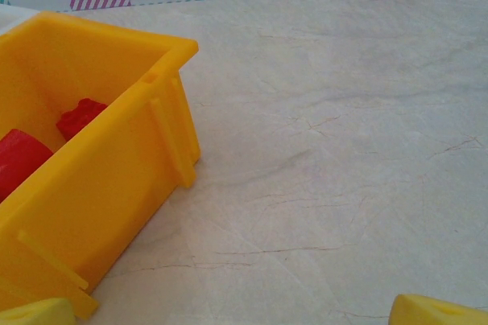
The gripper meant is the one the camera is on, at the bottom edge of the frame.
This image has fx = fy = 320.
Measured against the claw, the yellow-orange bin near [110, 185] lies left.
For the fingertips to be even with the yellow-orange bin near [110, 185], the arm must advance 6.0 centimetres.
